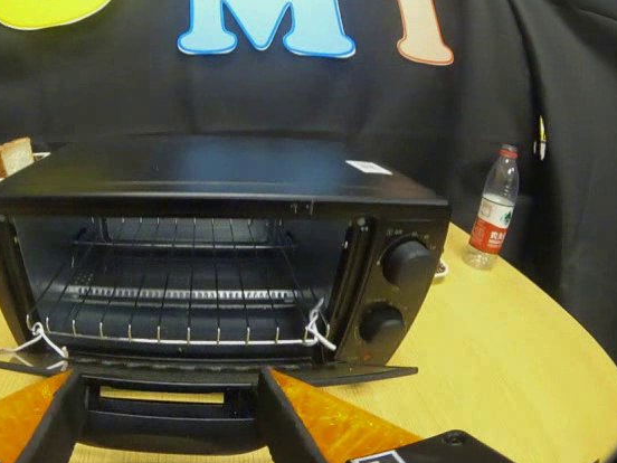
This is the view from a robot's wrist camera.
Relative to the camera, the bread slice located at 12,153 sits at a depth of 333 mm.
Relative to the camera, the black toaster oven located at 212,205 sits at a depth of 206 mm.
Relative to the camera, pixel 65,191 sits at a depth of 183 mm.
